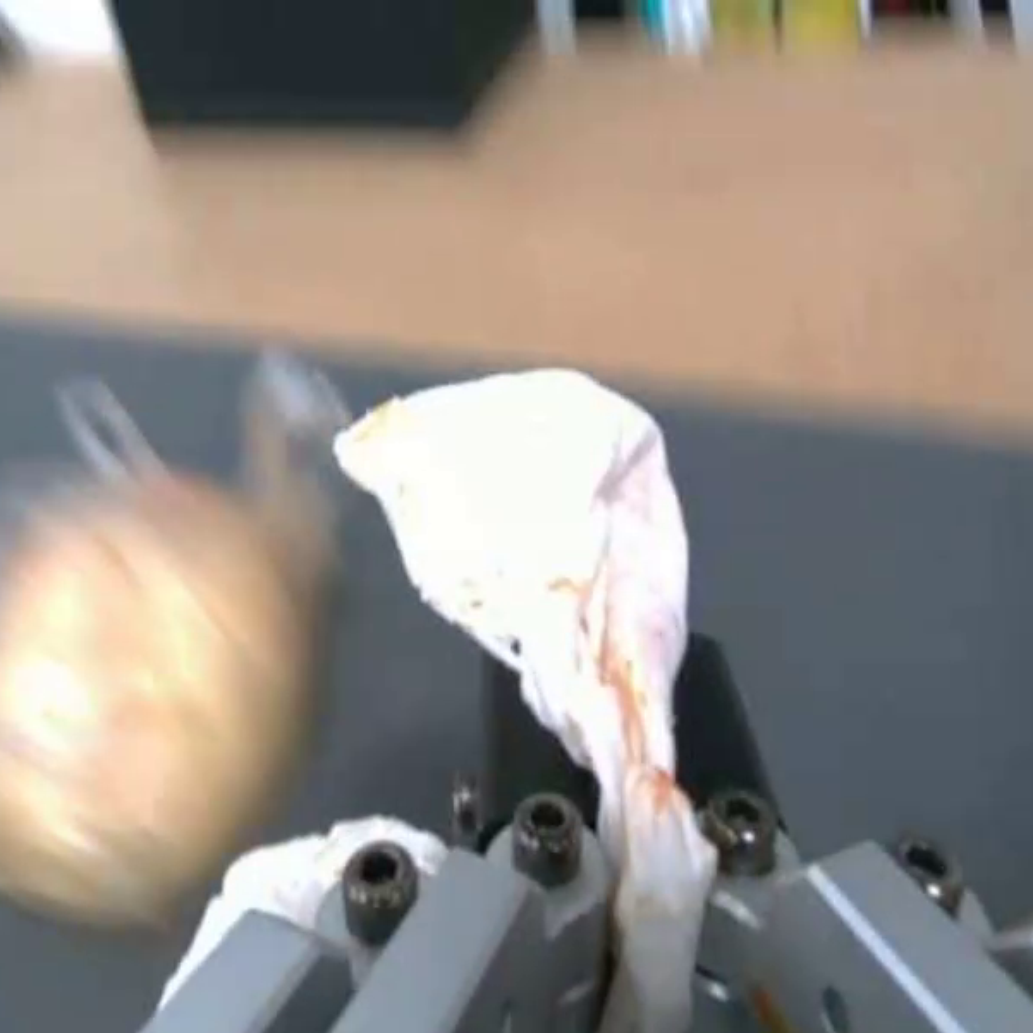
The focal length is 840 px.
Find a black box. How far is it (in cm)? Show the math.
Position in the image: (267, 62)
Edges: (128, 63), (502, 63)
Size in pixels = 502 - 128 = 374 px
Actual size ~ 20.1 cm
Distance = focal length * actual size / size in pixels = 840 * 20.1 / 374 = 45.1 cm
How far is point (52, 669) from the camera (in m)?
0.147
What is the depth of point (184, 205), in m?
0.384
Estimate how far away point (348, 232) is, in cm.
34.5
